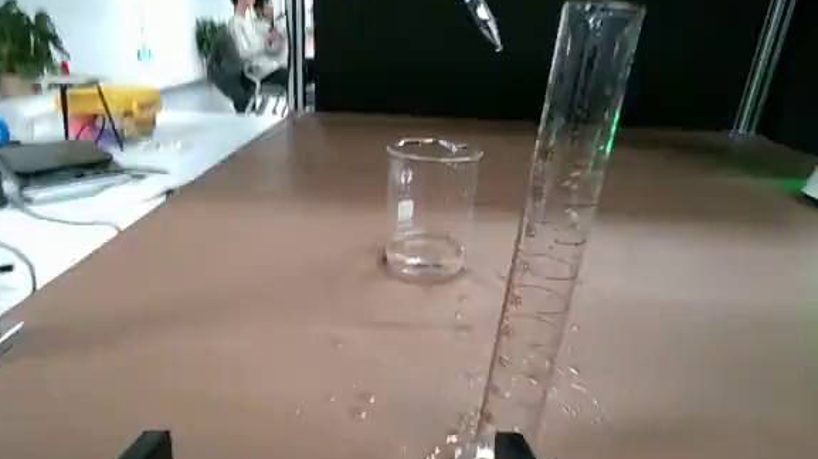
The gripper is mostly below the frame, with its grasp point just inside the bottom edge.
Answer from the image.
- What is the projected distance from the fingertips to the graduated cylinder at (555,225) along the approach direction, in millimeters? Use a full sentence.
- The axial distance from the jaws to the graduated cylinder at (555,225) is 69 millimeters.
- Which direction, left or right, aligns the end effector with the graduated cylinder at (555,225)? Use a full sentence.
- With the gripper as reference, the graduated cylinder at (555,225) sits to the right.
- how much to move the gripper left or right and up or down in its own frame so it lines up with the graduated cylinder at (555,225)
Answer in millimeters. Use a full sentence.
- The in-plane displacement from the gripper axis to the graduated cylinder at (555,225) amounts to 81 millimeters to the right and 57 millimeters up.
